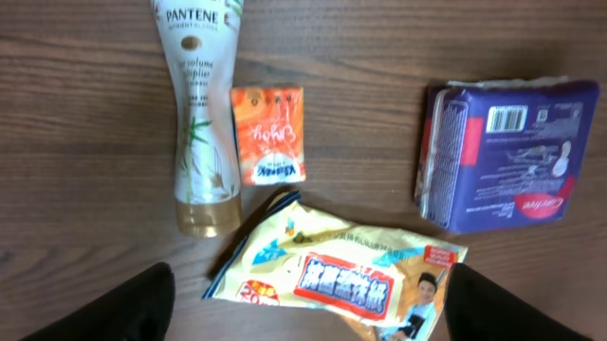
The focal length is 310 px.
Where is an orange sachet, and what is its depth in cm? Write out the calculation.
Position in the image: (270, 134)
Edge pixels: (267, 87), (270, 184)
Size in pixels = √((270 − 267)² + (184 − 87)²) = 97 px
True size ≈ 7.3 cm
Distance from the camera = focal length × true size / size in pixels = 310 × 7.3 / 97 = 23.3 cm
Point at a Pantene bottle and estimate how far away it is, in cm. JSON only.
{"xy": [201, 124], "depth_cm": 18.9}
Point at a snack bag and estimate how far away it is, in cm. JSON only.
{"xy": [341, 270], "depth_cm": 27.4}
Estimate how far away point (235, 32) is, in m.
0.198
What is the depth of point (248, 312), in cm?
31.7
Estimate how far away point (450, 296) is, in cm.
9.2
